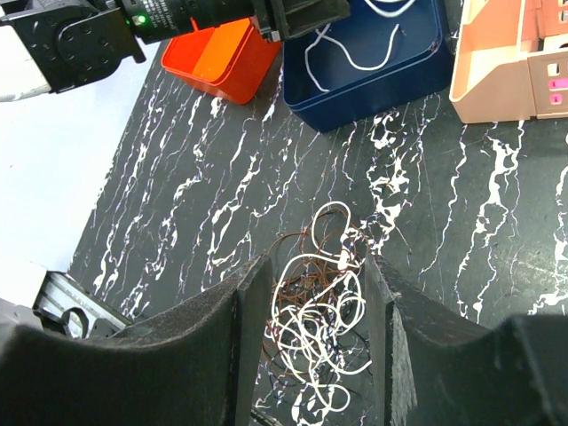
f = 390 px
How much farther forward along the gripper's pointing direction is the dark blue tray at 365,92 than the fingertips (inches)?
around 10.9 in
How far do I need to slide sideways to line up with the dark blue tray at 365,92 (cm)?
4.2 cm right
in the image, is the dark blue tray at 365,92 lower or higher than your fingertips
higher
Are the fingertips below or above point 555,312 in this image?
above
